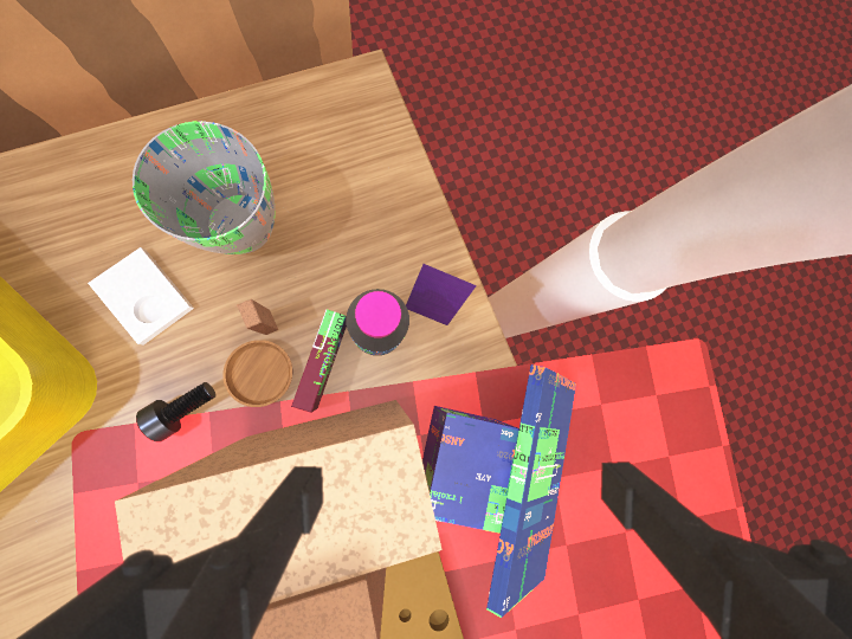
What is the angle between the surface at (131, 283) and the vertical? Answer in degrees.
about 90°
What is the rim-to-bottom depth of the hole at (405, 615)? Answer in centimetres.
about 0.6 cm
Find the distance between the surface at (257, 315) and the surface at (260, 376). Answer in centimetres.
about 7.0 cm
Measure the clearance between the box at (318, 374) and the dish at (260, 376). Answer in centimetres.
about 1.1 cm
